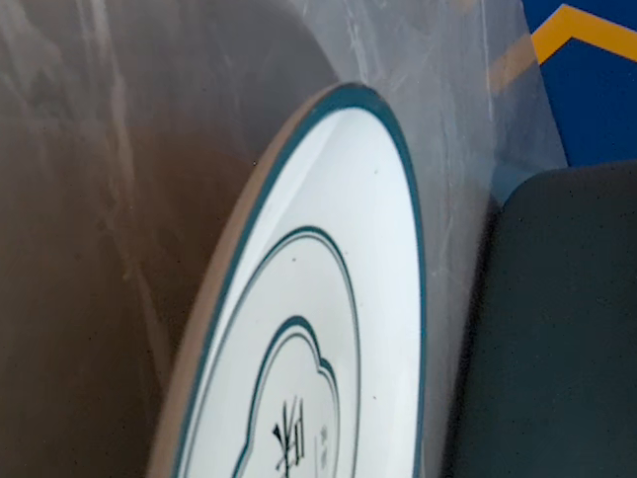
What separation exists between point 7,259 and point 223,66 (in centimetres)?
7.4

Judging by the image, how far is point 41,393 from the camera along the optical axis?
4.29 inches

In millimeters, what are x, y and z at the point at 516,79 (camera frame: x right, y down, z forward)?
(90, -73, 380)

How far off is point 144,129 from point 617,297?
8.33 inches

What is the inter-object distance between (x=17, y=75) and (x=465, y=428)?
0.796 feet

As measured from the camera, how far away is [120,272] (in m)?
0.127

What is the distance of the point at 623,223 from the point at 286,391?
0.628 feet

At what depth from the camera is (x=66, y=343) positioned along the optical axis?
11.4 centimetres

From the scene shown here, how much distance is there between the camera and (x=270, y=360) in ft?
0.461

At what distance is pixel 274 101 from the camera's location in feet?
0.584

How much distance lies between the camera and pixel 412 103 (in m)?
0.257

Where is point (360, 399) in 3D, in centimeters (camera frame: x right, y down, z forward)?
(1.0, 4.3, 19.6)

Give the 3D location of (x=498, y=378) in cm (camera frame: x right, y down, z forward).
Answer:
(6.8, 5.4, 29.9)

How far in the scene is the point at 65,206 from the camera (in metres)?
0.114

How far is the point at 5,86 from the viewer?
0.102 metres

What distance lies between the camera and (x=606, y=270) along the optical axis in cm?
29.3

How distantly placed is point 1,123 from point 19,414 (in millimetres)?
47
